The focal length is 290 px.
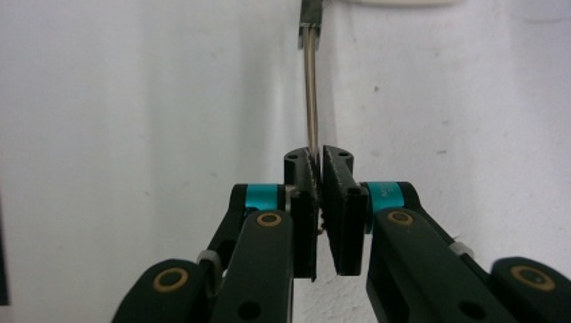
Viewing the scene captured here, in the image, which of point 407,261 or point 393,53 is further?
point 393,53

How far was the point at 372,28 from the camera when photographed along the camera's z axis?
0.486 feet

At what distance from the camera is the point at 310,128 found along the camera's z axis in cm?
14.5

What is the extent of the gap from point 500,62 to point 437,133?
49 mm

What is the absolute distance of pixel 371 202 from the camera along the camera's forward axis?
0.261 ft

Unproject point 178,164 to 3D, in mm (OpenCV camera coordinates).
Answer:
(-54, 2, 147)

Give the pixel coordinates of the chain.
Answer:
[310,88]

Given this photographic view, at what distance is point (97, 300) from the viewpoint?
14.4cm

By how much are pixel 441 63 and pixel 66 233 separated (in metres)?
0.207

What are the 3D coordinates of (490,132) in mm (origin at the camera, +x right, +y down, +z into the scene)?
(102, -14, 144)

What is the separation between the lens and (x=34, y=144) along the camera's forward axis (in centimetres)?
14.9

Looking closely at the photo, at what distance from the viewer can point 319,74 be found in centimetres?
14.7

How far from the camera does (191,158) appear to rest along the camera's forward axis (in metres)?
0.147

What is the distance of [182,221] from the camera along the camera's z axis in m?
0.145

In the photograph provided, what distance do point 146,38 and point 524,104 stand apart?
19.4cm

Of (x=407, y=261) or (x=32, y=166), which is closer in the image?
(x=407, y=261)

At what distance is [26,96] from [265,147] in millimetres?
127
